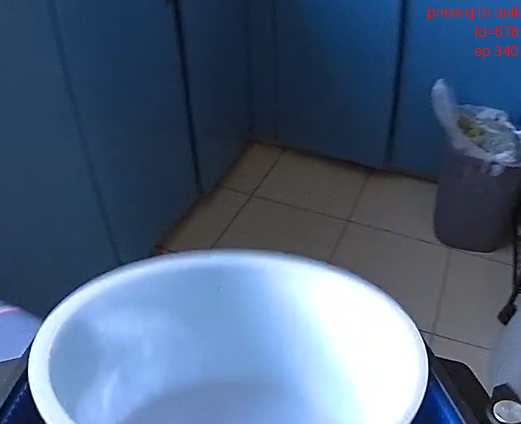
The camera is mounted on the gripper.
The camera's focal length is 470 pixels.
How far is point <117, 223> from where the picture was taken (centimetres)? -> Roughly 99.8 cm
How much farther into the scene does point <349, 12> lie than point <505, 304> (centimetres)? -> Roughly 19.8 cm
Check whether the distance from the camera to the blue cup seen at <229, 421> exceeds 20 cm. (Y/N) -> N
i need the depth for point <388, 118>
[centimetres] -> Roughly 131.4 cm
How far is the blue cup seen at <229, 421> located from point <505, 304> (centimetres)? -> Roughly 104.0 cm
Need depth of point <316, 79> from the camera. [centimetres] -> Roughly 133.7 cm
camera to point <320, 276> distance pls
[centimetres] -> Roughly 12.4 cm
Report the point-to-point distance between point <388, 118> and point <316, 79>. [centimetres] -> Roughly 24.0 cm
